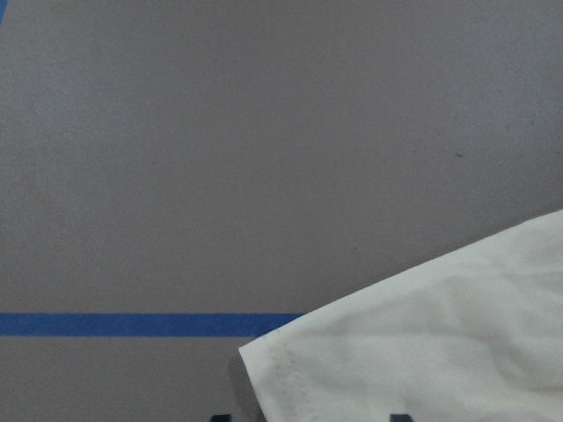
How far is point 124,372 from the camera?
17.5 centimetres

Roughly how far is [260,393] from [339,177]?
0.10m

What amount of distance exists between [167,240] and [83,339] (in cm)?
5.6

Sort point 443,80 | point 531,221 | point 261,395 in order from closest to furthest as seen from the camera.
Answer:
1. point 261,395
2. point 531,221
3. point 443,80

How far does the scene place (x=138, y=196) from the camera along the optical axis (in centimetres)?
20.1

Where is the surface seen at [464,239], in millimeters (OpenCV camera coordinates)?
(83, 12, 186)

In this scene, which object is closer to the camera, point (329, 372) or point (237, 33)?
point (329, 372)

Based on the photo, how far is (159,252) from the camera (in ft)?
0.63

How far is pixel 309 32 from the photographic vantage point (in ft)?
0.75

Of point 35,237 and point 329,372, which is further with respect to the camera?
point 35,237

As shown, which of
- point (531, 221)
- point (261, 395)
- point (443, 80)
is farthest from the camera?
point (443, 80)

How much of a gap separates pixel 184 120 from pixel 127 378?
126 millimetres

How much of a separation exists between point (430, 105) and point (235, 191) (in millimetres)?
109

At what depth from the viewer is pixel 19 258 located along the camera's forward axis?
19.3 cm

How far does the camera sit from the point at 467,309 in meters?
0.17

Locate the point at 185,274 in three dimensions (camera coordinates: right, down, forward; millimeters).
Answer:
(-44, 28, 187)

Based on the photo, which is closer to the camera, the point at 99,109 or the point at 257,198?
the point at 257,198

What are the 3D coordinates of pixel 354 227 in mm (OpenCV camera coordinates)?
(34, 6, 191)

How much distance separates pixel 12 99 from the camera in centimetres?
22.3

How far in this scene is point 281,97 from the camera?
0.21 m

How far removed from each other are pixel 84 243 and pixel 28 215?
0.03 meters

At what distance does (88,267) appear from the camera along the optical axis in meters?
0.19

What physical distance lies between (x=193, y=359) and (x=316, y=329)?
0.05 meters
